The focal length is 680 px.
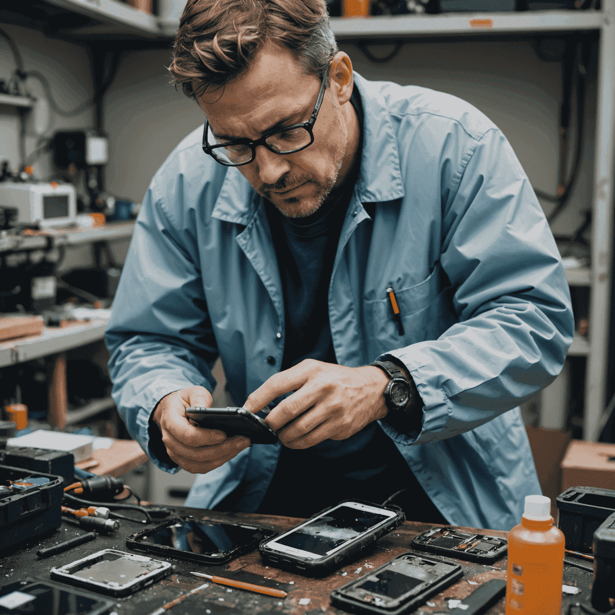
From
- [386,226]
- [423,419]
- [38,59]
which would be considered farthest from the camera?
[38,59]

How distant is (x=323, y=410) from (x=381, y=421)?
14 cm

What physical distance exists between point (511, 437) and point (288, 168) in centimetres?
64

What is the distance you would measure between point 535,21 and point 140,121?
2022mm

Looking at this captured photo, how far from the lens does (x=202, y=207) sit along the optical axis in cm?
133

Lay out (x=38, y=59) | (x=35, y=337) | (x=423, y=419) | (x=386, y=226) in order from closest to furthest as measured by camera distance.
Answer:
1. (x=423, y=419)
2. (x=386, y=226)
3. (x=35, y=337)
4. (x=38, y=59)

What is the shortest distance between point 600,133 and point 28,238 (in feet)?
7.23

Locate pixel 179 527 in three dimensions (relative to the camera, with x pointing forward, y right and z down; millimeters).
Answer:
(1024, -194, 332)

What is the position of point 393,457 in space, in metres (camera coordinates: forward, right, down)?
(1.26, 0.16, 0.28)

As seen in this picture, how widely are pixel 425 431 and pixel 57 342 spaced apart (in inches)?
67.4

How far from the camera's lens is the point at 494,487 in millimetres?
1216

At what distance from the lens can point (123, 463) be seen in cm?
167

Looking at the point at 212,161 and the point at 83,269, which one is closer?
the point at 212,161

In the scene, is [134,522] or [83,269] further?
[83,269]

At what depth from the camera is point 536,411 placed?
315 centimetres

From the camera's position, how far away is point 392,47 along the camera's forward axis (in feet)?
10.8

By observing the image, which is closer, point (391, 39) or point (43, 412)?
point (43, 412)

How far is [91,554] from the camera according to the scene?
94 cm

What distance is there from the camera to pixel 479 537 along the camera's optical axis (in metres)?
0.96

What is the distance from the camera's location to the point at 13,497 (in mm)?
957

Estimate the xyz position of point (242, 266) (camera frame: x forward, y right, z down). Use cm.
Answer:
(131, -12, -8)

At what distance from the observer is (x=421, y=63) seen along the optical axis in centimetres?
326

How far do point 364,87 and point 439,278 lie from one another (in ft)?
1.33
